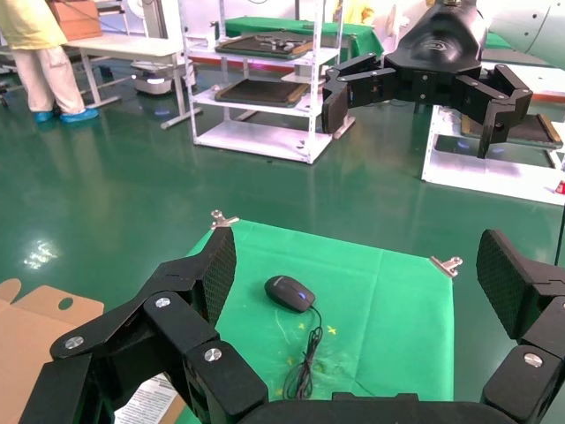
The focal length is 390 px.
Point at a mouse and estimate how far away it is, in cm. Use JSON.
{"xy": [286, 291], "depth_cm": 73.2}
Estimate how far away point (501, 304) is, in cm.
13.8
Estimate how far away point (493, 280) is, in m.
0.14
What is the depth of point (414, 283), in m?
0.81
